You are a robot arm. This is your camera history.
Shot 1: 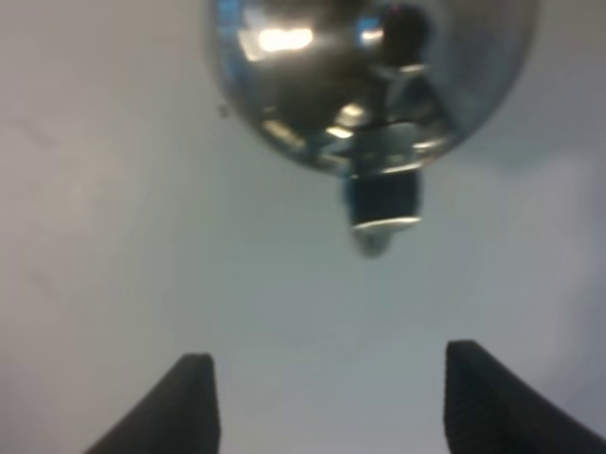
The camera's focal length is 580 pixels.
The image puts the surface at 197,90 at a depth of 23.4 cm.
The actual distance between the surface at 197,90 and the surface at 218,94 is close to 0.8 cm.
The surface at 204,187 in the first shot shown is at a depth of 24.7 cm.
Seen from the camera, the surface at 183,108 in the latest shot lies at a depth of 23.6 cm.
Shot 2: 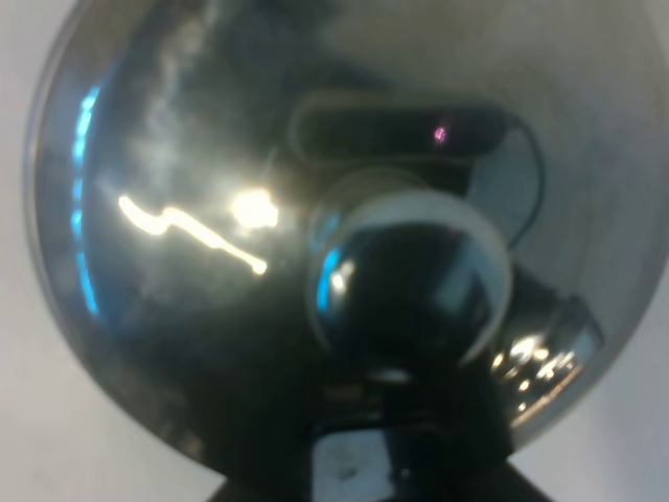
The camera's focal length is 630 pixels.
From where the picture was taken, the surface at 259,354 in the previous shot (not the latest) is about 27.4 cm away.
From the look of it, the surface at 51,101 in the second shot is 17.6 cm from the camera.
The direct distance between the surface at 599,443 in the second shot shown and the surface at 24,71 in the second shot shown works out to 20.2 cm.
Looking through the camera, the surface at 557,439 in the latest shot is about 20.1 cm away.
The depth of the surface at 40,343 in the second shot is 18.5 cm.
